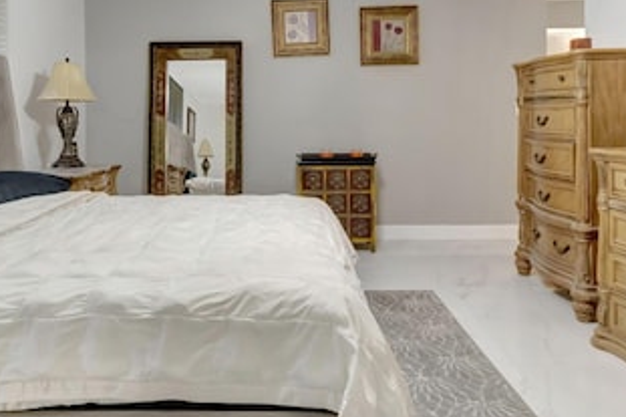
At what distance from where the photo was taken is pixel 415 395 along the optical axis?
90.5 inches

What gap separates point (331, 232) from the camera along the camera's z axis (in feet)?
7.43

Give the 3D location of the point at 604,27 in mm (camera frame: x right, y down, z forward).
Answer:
(1934, -1214, 3521)

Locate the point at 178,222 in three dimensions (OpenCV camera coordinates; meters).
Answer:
(-0.55, 0.04, 2.23)

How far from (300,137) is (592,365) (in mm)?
2908

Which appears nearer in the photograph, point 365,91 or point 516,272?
point 516,272

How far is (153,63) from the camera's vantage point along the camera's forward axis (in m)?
4.61

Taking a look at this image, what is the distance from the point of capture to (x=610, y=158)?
260 centimetres

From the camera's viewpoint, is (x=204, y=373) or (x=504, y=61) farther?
(x=504, y=61)

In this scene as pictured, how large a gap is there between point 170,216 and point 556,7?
5338 millimetres

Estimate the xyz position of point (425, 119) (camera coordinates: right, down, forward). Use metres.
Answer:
(0.99, -0.80, 4.74)

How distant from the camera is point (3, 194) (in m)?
2.49

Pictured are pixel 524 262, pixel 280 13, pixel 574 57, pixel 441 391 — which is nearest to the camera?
pixel 441 391

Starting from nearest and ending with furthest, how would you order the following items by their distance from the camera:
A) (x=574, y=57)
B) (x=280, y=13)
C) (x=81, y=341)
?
(x=81, y=341), (x=574, y=57), (x=280, y=13)

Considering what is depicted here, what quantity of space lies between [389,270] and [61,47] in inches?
121

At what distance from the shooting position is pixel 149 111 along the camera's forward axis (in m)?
4.71

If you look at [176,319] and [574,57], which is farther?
[574,57]

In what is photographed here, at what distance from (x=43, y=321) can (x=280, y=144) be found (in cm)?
355

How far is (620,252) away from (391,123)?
2.47 metres

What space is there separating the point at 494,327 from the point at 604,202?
845 millimetres

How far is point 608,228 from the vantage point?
267 cm

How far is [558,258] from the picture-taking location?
10.9 ft

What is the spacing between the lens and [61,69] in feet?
11.7
